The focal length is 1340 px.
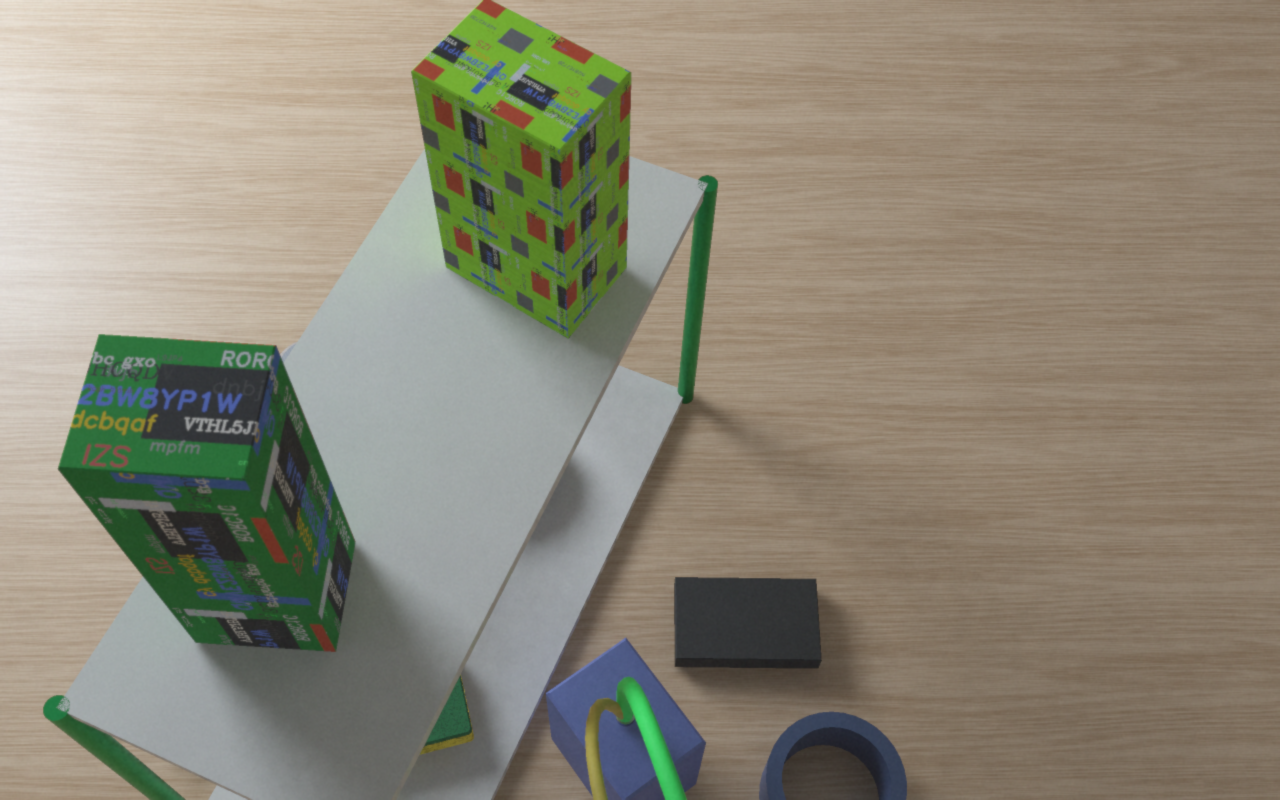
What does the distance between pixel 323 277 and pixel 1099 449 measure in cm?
68.3

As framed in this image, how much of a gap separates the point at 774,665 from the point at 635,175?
385 millimetres

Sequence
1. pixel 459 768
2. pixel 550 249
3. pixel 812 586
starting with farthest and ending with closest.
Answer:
pixel 812 586 → pixel 459 768 → pixel 550 249

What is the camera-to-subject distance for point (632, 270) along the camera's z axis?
0.85 metres

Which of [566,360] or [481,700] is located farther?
[481,700]

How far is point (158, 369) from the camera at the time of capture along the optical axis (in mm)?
564

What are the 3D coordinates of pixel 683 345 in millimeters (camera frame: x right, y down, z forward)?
(34, -43, 1057)

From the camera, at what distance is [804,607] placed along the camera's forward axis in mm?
1023

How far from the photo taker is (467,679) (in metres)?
1.00

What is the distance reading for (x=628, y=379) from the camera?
3.709 feet

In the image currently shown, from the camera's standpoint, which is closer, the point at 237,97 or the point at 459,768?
the point at 459,768

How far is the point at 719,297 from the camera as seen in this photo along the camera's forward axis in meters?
1.19

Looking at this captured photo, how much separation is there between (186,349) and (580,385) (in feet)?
0.94

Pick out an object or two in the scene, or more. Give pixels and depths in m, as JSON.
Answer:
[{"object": "box", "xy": [527, 163], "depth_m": 0.697}]

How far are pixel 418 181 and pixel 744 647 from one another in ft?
1.37

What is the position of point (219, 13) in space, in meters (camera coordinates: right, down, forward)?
(-0.420, -0.386, 1.339)

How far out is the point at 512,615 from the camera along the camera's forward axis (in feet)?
3.37

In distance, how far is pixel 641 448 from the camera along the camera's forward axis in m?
1.10
